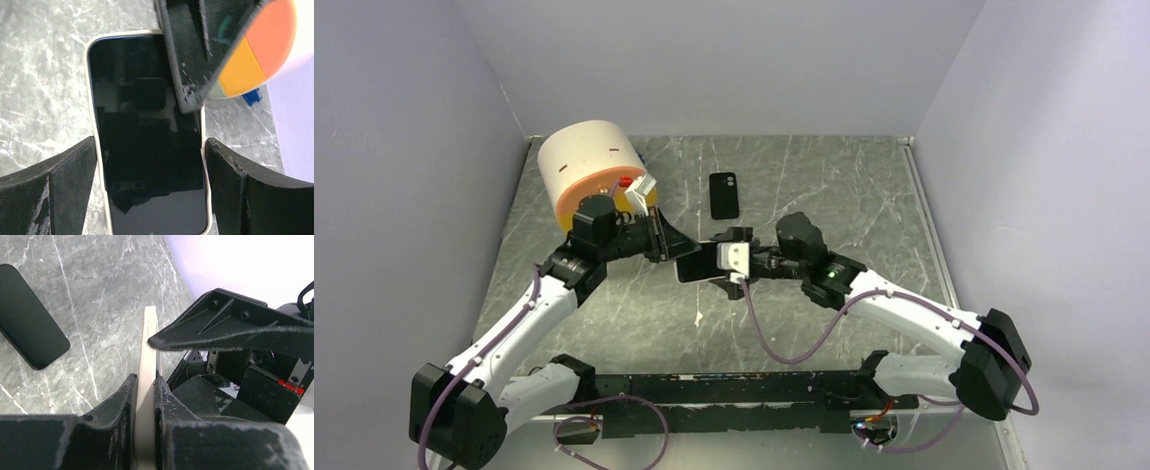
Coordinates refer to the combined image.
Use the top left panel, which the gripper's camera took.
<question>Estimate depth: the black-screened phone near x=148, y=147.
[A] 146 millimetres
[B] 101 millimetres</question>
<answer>A</answer>
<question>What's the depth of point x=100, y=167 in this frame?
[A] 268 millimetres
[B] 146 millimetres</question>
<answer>B</answer>
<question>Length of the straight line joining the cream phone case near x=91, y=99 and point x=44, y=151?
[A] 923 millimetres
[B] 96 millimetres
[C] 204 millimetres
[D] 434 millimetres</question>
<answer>C</answer>
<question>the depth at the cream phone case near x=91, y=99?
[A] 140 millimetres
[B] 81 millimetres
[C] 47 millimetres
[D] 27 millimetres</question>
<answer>A</answer>
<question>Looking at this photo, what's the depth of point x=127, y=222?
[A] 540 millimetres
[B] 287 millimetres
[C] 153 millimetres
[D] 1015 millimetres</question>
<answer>C</answer>
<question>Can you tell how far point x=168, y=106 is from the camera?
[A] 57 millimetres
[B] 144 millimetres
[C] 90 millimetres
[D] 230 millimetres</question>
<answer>B</answer>
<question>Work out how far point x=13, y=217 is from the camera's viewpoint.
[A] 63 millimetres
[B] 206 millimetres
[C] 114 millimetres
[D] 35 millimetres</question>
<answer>A</answer>
